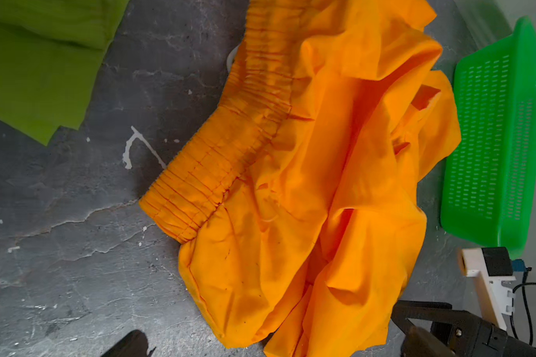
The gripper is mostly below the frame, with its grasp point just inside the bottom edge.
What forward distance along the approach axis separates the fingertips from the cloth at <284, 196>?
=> Still 0.115 m.
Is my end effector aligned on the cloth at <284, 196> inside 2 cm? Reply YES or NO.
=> YES
